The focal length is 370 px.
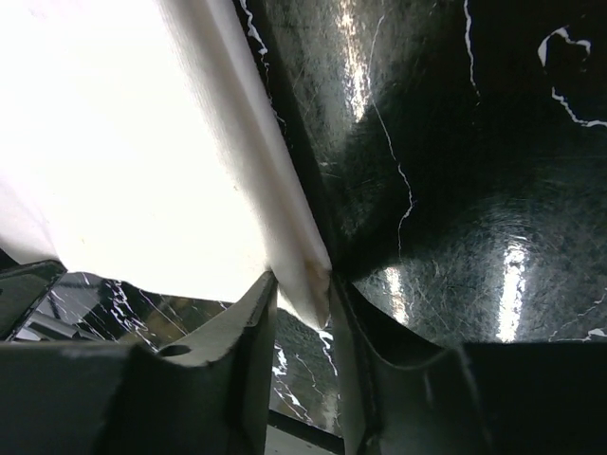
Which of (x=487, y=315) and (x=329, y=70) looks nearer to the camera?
(x=329, y=70)

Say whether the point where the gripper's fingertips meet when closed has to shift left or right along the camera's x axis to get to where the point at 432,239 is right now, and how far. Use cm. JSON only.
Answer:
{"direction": "right", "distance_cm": 4.1}

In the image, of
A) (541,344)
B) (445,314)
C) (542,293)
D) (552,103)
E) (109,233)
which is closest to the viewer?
(541,344)

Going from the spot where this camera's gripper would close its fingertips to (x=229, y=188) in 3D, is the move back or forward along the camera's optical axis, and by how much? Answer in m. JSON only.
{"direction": "back", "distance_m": 0.018}

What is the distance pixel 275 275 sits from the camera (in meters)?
0.142

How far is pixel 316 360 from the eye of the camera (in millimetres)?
209

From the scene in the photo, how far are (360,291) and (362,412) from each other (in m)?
0.081

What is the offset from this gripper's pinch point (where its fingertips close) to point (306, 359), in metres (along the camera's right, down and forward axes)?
(0.001, 0.055, 0.065)

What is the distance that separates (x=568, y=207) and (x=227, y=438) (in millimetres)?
93

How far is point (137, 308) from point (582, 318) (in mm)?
287

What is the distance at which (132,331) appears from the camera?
1.134 ft

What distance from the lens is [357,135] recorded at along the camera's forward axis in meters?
0.103

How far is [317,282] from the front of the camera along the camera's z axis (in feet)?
0.480

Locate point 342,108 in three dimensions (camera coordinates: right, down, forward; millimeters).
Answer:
(10, -33, 99)

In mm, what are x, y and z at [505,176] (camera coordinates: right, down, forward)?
(49, -14, 92)

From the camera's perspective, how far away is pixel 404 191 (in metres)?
0.108

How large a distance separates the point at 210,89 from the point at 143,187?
69 millimetres

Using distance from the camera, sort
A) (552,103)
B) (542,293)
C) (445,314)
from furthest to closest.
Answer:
(445,314), (542,293), (552,103)

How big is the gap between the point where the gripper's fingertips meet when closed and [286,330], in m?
0.063

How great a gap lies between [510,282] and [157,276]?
0.577 feet

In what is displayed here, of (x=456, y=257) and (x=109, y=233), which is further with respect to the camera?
(x=109, y=233)

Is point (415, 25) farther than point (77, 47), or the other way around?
point (77, 47)

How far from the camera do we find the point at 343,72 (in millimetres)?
93

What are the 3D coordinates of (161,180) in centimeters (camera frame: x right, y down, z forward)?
(-5.8, -2.0, 14.7)

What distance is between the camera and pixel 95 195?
0.589 feet

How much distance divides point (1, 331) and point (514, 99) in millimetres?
309

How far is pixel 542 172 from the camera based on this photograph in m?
0.087
